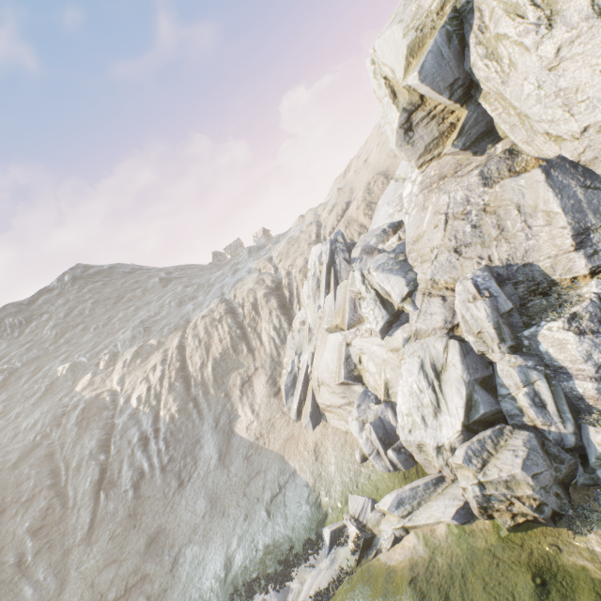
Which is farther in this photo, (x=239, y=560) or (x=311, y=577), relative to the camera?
(x=239, y=560)

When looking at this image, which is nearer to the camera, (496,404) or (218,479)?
(496,404)

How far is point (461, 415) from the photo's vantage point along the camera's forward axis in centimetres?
1377

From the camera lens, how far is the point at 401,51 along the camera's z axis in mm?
16609

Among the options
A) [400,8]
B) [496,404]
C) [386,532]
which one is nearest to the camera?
[496,404]

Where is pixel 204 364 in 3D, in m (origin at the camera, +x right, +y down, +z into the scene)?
(-12.42, 8.30, 38.78)

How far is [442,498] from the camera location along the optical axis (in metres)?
14.0

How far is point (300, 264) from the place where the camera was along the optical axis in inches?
1677

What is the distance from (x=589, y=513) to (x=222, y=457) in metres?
25.2

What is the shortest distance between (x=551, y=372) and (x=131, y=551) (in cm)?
3142

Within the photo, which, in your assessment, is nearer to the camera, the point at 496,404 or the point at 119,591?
the point at 496,404

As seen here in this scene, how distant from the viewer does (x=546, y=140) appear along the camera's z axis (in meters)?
13.4

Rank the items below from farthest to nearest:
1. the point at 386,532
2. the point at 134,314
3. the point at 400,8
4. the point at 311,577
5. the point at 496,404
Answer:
the point at 134,314 → the point at 400,8 → the point at 311,577 → the point at 386,532 → the point at 496,404

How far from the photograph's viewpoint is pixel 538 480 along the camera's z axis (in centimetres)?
1052

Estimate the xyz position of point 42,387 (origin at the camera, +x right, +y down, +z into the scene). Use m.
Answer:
(-47.58, 16.03, 55.47)

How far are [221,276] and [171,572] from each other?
5860cm

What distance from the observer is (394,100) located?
63.1ft

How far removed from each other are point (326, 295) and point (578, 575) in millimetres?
21124

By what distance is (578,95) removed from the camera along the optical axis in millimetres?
11312

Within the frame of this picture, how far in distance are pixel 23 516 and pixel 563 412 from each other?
4592 cm

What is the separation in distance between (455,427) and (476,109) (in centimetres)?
1630

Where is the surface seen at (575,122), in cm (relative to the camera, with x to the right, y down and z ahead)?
(1082, -701, 1184)

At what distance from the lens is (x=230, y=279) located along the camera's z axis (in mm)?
65250
